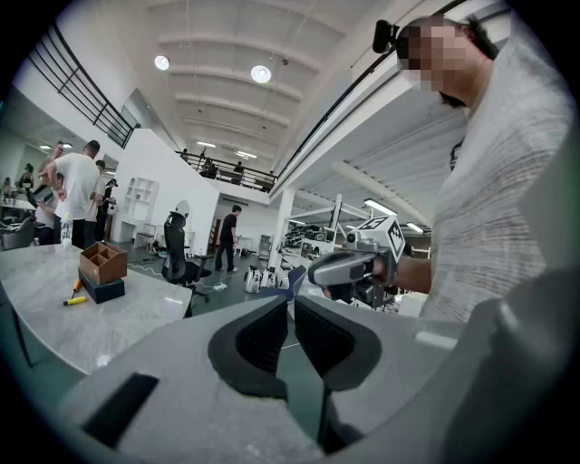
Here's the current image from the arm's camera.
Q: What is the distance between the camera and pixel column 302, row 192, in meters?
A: It's about 3.927 m away.
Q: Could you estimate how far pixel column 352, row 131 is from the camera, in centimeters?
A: It's roughly 123.4 cm from the lens.
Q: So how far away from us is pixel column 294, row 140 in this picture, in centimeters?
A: 475.3 cm or so.
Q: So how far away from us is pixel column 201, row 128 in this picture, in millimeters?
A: About 5327 mm from the camera.
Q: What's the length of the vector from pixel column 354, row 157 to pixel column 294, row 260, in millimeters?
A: Looks like 2119 mm.
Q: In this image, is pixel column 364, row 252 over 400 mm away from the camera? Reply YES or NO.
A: NO
